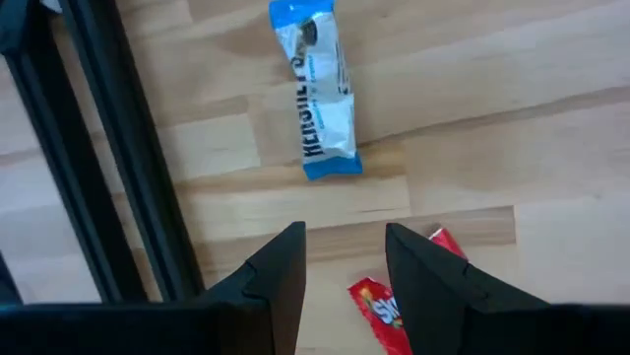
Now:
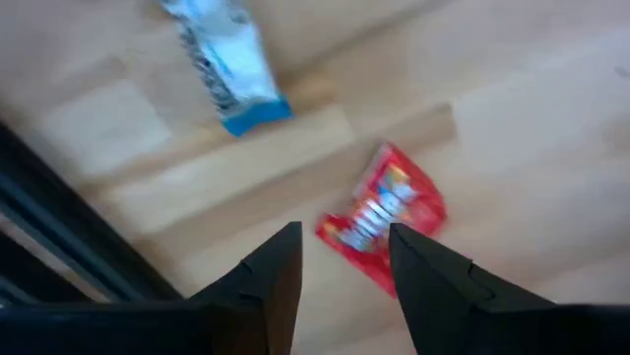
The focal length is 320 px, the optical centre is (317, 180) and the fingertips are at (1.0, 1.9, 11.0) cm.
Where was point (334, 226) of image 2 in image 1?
[369, 289]
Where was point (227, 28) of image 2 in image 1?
[334, 94]
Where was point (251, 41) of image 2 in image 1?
[347, 108]
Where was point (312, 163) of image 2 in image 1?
[367, 223]
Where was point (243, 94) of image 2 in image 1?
[328, 146]
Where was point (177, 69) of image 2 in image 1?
[287, 115]
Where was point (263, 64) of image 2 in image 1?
[350, 127]
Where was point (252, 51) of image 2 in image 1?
[345, 116]
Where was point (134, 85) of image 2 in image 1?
[249, 119]
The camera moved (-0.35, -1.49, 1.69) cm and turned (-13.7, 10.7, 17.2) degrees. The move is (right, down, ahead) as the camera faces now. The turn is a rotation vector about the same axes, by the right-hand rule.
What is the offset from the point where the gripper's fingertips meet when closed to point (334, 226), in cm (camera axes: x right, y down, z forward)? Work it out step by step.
Same point in image 1: (369, 289)
Lens distortion: small
Corrected for the turn = (369, 289) rotated by (13.7, -10.7, -17.2) degrees = (325, 198)
Shift in y = 198 - 226 = -28 px
Pixels from centre = 198 - 180 = 18 px
Depth = (focal length × move down - pixels from centre × move ahead) / shift = (320 × (-1.49) - 18 × 1.69) / (-28) = (-476.8 - 30.42) / (-28) = -507.22 / (-28) = 18.1 cm
Right of the camera = (x - centre x) × depth / focal length = (334 - 317) × 18.1 / 320 = 1.0 cm
Down from the camera = (y - centre y) × depth / focal length = (226 - 180) × 18.1 / 320 = 2.6 cm
Offset = (right, down, depth) - fingertips = (1.0, 2.6, 18.1) - (1.0, 1.9, 11.0) = (0.0, 0.7, 7.1) cm
Between the fingers? no
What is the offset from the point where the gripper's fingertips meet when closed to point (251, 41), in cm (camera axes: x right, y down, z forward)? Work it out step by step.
Same point in image 1: (347, 108)
Lens distortion: small
Corrected for the turn = (347, 108) rotated by (13.7, -10.7, -17.2) degrees = (251, 24)
Shift in y = 24 - 41 = -17 px
Pixels from centre = 24 - 180 = -156 px
Depth = (focal length × move down - pixels from centre × move ahead) / shift = (320 × (-1.49) - (-156) × 1.69) / (-17) = (-476.8 - (-263.64)) / (-17) = -213.16 / (-17) = 12.5 cm
Right of the camera = (x - centre x) × depth / focal length = (251 - 317) × 12.5 / 320 = -2.6 cm
Down from the camera = (y - centre y) × depth / focal length = (41 - 180) × 12.5 / 320 = -5.4 cm
Offset = (right, down, depth) - fingertips = (-2.6, -5.4, 12.5) - (1.0, 1.9, 11.0) = (-3.6, -7.3, 1.5) cm
Between the fingers? no
